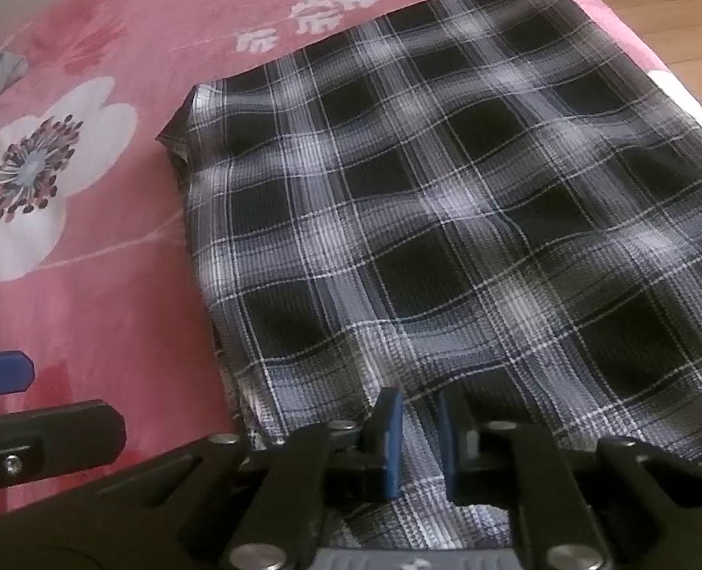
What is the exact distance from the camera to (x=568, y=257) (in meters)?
0.181

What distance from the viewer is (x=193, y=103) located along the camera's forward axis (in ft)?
1.003

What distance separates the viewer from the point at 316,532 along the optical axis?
0.215 feet

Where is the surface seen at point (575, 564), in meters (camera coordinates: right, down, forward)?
(0.026, 0.033, 0.054)

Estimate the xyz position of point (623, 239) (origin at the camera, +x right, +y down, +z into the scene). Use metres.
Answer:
(0.097, -0.017, 0.176)

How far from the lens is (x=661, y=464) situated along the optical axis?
7.1cm

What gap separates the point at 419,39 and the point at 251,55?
0.485 ft

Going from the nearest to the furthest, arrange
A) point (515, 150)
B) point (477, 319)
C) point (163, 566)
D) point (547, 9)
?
1. point (163, 566)
2. point (477, 319)
3. point (515, 150)
4. point (547, 9)

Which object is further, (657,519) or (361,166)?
(361,166)

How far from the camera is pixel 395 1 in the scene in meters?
0.360

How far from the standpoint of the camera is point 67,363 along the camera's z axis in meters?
0.282

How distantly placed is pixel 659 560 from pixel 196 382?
221mm

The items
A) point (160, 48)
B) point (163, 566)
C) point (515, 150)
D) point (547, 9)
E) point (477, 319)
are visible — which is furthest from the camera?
point (160, 48)

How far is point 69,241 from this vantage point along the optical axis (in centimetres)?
34.4

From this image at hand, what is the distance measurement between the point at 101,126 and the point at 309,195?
273 mm

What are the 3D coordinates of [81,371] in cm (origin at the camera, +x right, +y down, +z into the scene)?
(-15.3, 4.8, 27.4)

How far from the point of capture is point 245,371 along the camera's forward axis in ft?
0.689

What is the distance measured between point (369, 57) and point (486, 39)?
0.070 m

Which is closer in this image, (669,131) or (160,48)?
(669,131)

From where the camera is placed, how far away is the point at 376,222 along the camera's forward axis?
229 mm

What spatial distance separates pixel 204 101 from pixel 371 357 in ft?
0.669

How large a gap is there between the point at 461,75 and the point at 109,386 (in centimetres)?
24.5

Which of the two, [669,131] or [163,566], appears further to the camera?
[669,131]
